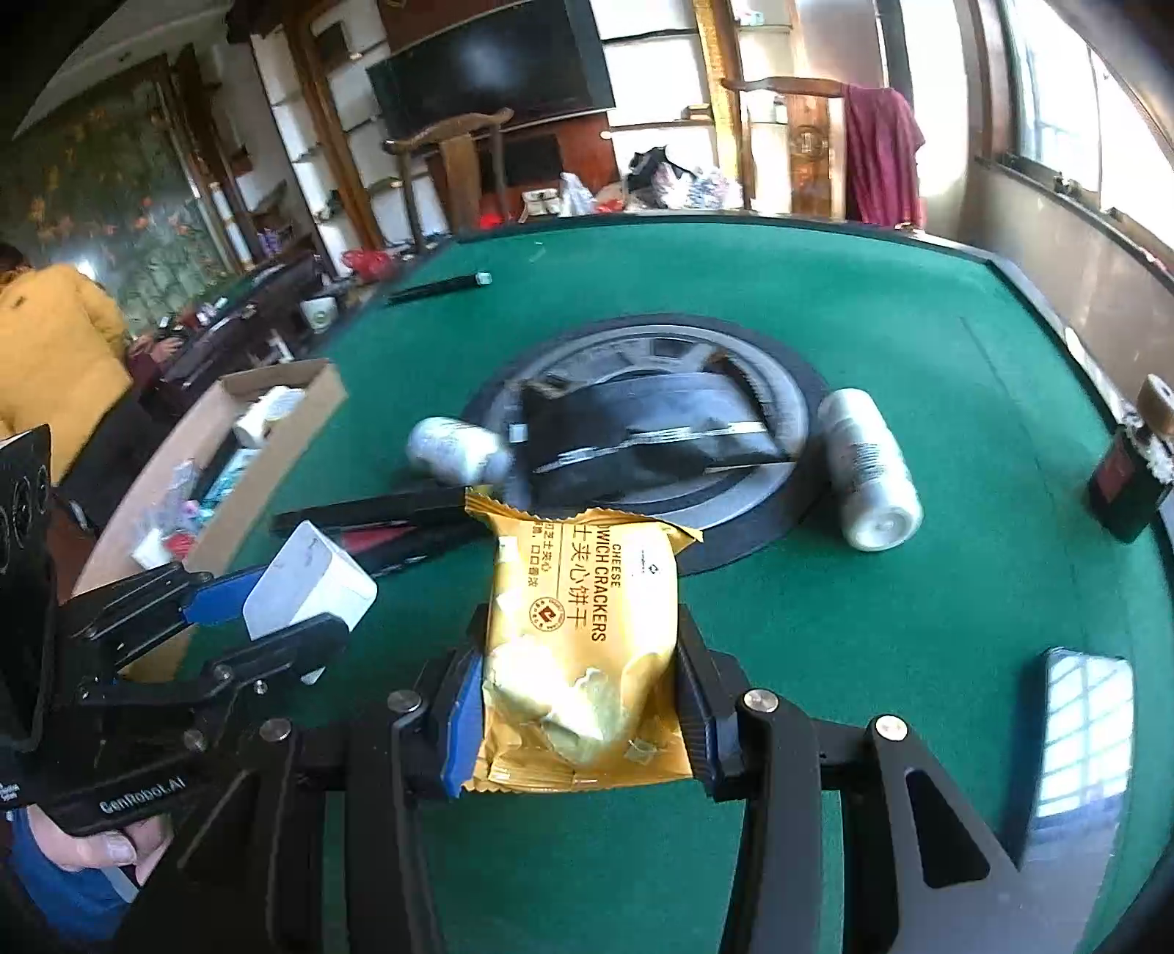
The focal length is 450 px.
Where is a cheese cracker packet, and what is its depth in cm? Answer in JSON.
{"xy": [579, 638], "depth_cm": 9.9}
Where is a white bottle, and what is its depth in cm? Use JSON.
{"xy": [869, 470], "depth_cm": 16.1}
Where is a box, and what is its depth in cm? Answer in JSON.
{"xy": [226, 512], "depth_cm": 24.0}
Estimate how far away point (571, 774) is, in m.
0.098
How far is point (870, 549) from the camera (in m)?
0.170
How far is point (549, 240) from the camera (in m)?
0.540
